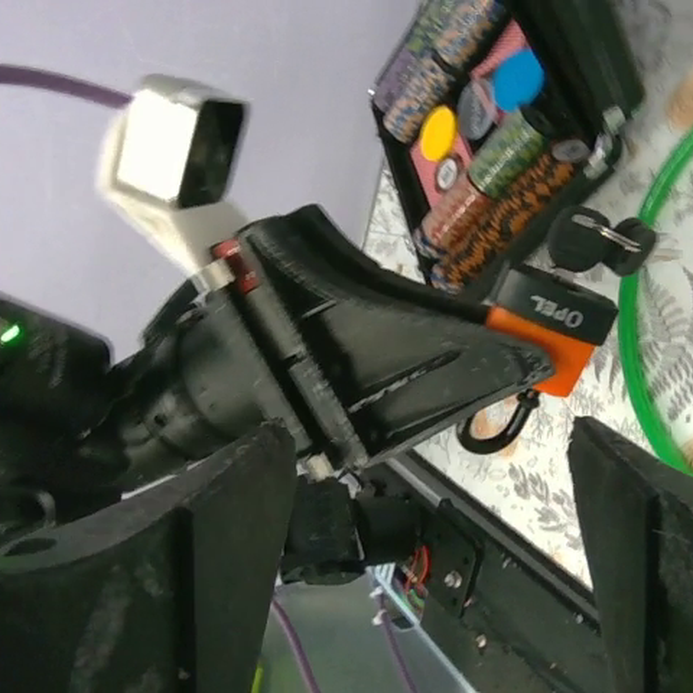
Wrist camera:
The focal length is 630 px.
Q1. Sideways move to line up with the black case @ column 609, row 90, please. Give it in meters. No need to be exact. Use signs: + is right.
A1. +0.10

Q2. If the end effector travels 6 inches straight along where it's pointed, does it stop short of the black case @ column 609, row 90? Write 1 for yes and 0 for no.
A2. 1

